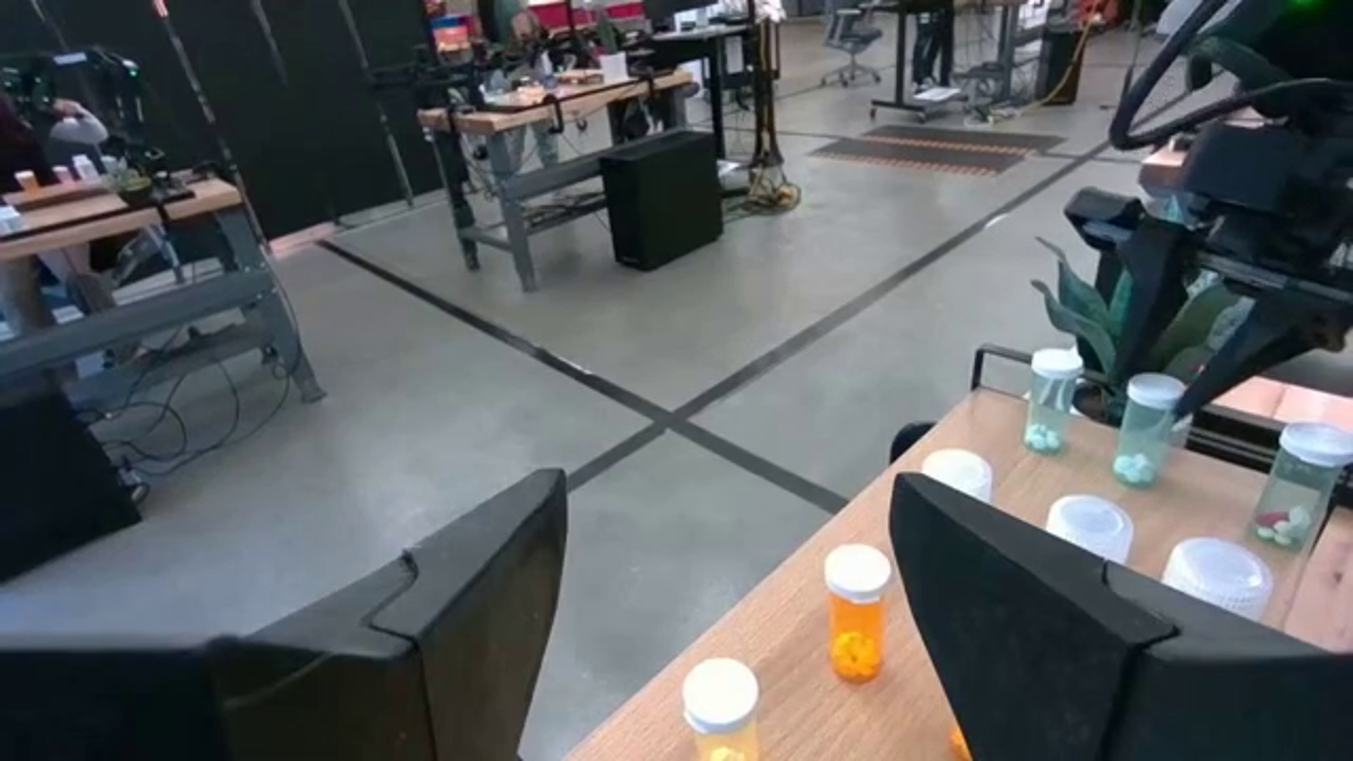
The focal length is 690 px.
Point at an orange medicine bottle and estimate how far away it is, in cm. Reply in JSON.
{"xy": [857, 563], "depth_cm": 28.2}
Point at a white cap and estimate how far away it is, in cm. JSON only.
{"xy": [721, 690], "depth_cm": 24.0}
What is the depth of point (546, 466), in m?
2.194
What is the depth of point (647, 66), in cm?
382.4
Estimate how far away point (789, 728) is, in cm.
28.8
